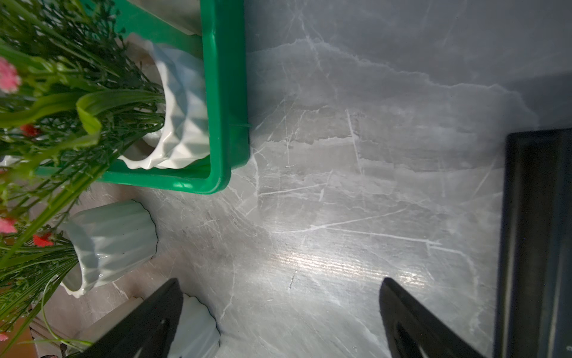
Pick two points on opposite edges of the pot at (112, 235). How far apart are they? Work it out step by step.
Physical size ≈ 8.7 cm
Opposite edges: (87, 210), (119, 278)
Size in pixels = √((119 - 87)² + (278 - 210)²) = 75 px
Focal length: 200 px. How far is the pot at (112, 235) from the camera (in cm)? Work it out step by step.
Depth = focal length · physical size / size in pixels = 200 · 8.7 / 75 = 23.2 cm
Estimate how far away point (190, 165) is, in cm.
17.3
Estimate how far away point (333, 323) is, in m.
0.20
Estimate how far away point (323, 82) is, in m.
0.17
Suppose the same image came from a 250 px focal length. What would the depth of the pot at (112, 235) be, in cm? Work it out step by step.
Depth = focal length · physical size / size in pixels = 250 · 8.7 / 75 = 29.0 cm
